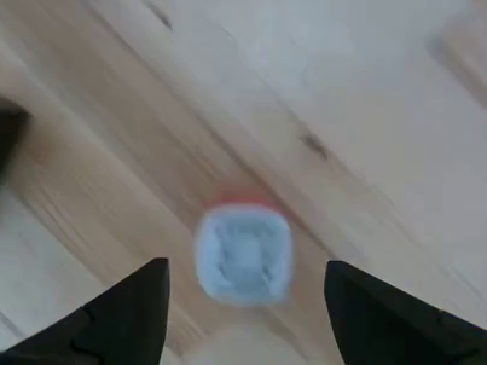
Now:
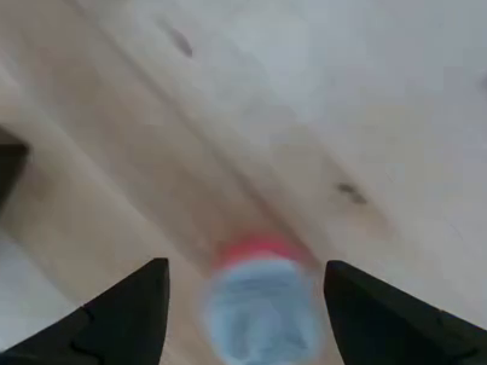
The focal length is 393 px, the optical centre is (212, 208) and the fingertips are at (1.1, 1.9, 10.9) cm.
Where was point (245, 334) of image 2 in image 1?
[227, 273]
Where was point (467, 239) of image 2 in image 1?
[420, 187]
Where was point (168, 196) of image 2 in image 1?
[158, 158]
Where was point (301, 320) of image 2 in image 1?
[276, 263]
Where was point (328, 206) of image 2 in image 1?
[297, 161]
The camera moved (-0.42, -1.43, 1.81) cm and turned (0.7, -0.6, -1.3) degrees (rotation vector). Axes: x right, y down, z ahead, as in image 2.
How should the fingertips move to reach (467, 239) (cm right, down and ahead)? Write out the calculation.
Match in image 1: (420, 187)
Lens distortion: small
With the camera's turn undone = (420, 187) rotated by (-0.7, 0.6, 1.3) degrees = (426, 197)
Disparity in y = 197 - 239 = -42 px
Pixels from centre = 197 - 208 = -11 px
Depth = (focal length × move down - pixels from centre × move ahead) / disparity = (393 × (-1.43) - (-11) × 1.81) / (-42) = (-561.99 - (-19.91)) / (-42) = -542.08 / (-42) = 12.9 cm
Right of the camera = (x - centre x) × depth / focal length = (467 - 212) × 12.9 / 393 = 8.4 cm
Down from the camera = (y - centre y) × depth / focal length = (239 - 208) × 12.9 / 393 = 1.0 cm
From the fingertips = (right, down, depth) - fingertips = (8.4, 1.0, 12.9) - (1.1, 1.9, 10.9) = (7.3, -0.9, 2.0) cm
Between the fingers? no
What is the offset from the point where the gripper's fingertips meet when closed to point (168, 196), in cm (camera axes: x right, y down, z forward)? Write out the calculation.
Match in image 1: (158, 158)
Lens distortion: small
With the camera's turn undone = (158, 158) rotated by (-0.7, 0.6, 1.3) degrees = (163, 162)
Disparity in y = 162 - 196 = -34 px
Pixels from centre = 162 - 208 = -46 px
Depth = (focal length × move down - pixels from centre × move ahead) / disparity = (393 × (-1.43) - (-46) × 1.81) / (-34) = (-561.99 - (-83.26)) / (-34) = -478.73 / (-34) = 14.1 cm
Right of the camera = (x - centre x) × depth / focal length = (168 - 212) × 14.1 / 393 = -1.6 cm
Down from the camera = (y - centre y) × depth / focal length = (196 - 208) × 14.1 / 393 = -0.4 cm
From the fingertips = (right, down, depth) - fingertips = (-1.6, -0.4, 14.1) - (1.1, 1.9, 10.9) = (-2.7, -2.3, 3.2) cm
Between the fingers? no
